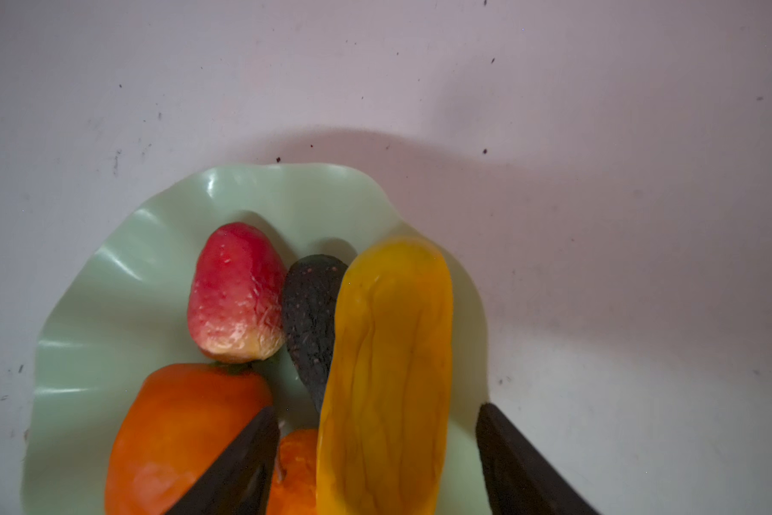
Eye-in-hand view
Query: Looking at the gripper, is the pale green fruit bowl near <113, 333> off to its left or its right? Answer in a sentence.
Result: Aligning the TCP with the pale green fruit bowl near <113, 333> requires a shift to the left.
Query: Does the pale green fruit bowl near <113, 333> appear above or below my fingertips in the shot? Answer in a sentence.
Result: The pale green fruit bowl near <113, 333> appears above the fingertips in the shot.
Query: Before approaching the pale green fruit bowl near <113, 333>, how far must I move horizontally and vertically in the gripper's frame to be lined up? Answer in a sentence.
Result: In gripper coordinates, pointing the fingers straight at the pale green fruit bowl near <113, 333> calls for a shift of 0.150 m to the left and 0.026 m down.
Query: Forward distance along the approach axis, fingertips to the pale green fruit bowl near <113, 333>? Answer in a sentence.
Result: The forward offset of the pale green fruit bowl near <113, 333> from the gripper's fingertips along the tool axis is 0.071 m.
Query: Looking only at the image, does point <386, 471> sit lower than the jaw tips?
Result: Yes.
